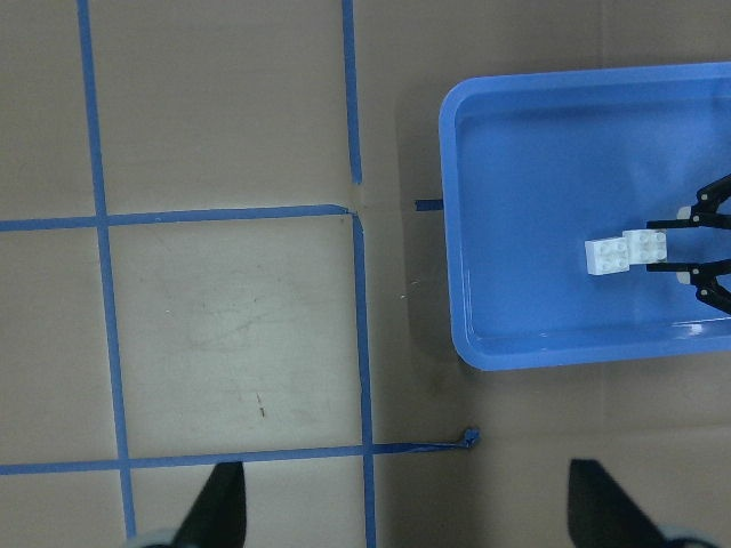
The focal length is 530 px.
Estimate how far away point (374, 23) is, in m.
0.490
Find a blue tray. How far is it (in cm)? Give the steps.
Pixel: (560, 160)
Edge pixels: (583, 71), (600, 360)
Size in pixels = √((600 − 583)² + (360 − 71)²) = 289 px
True size ≈ 26.4 cm
Distance = focal length × true size / size in pixels = 530 × 26.4 / 289 = 48.4 cm
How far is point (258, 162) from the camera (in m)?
0.499
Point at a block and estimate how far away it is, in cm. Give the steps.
Pixel: (608, 256)
Edge pixels: (605, 238), (609, 272)
Size in pixels = √((609 − 605)² + (272 − 238)²) = 34 px
True size ≈ 3.2 cm
Distance = focal length × true size / size in pixels = 530 × 3.2 / 34 = 49.9 cm
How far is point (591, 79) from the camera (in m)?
0.469
